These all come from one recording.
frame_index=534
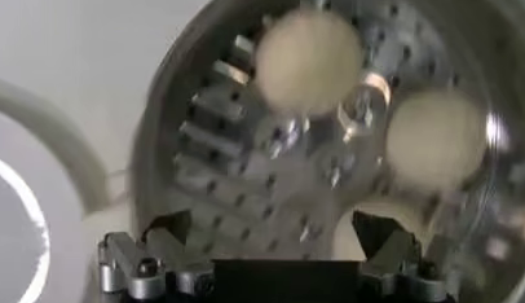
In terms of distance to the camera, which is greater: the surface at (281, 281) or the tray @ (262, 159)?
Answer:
tray @ (262, 159)
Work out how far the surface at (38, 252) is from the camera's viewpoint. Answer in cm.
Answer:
44.6
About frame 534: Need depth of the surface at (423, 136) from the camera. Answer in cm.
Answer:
30.8
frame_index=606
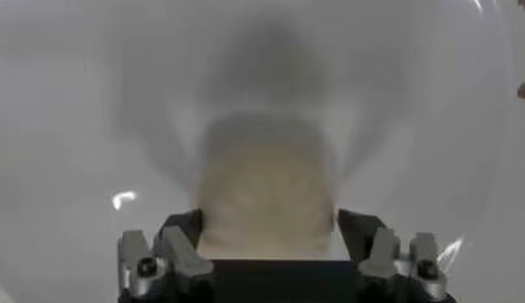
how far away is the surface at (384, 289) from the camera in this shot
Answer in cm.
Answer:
15.1
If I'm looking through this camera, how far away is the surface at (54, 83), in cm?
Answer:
22.1
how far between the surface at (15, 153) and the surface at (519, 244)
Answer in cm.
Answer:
31.3
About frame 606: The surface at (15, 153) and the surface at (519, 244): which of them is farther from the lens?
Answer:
surface at (519, 244)
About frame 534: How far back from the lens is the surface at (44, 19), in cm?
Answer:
41.0
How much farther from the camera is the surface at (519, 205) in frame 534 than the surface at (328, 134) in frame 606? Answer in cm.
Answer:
7.5
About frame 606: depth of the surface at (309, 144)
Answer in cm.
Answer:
25.3
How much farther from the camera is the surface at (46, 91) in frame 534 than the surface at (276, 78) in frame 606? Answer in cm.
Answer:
17.8
